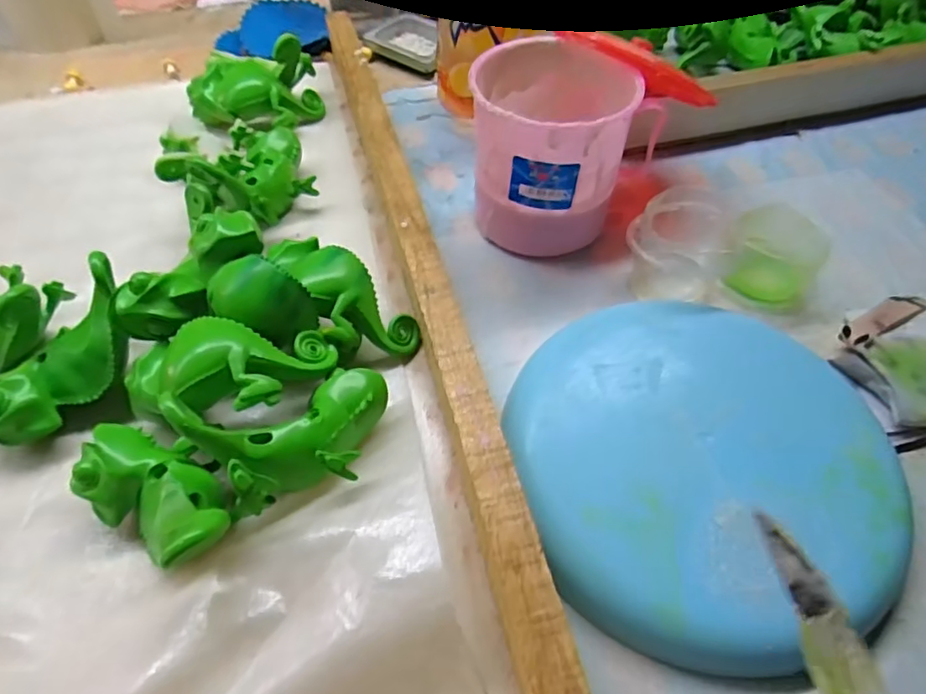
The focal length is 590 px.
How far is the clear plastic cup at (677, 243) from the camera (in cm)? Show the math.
Edge pixels: (678, 185), (677, 300)
Physical size ≈ 6.9 cm
Apparent size = √((678 - 677)² + (300 - 185)²) = 115 px
Depth = focal length · physical size / apparent size = 590 · 6.9 / 115 = 35.4 cm
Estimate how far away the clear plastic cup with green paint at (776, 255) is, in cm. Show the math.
Edge pixels: (796, 209), (746, 298)
Physical size ≈ 6.2 cm
Apparent size = √((796 - 746)² + (298 - 209)²) = 102 px
Depth = focal length · physical size / apparent size = 590 · 6.2 / 102 = 35.9 cm
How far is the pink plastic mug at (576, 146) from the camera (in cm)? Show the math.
Edge pixels: (554, 35), (554, 256)
Physical size ≈ 14.0 cm
Apparent size = 256 - 35 = 221 px
Depth = focal length · physical size / apparent size = 590 · 14.0 / 221 = 37.4 cm
